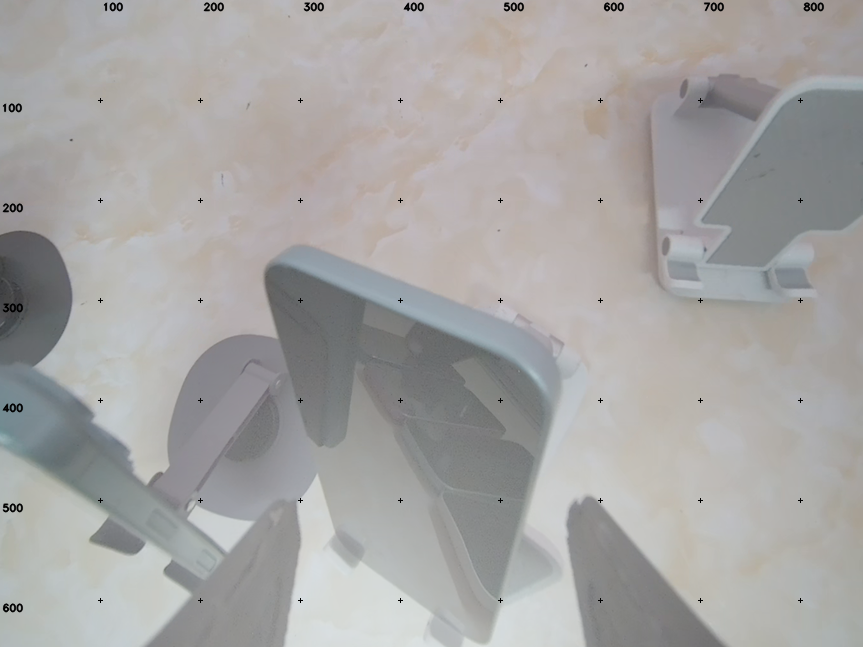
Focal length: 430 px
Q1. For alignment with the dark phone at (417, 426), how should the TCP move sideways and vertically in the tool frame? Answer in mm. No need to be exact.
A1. Left by 2 millimeters, then up by 13 millimeters.

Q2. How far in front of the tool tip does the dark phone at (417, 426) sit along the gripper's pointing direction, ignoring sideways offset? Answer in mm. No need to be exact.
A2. 14 millimeters.

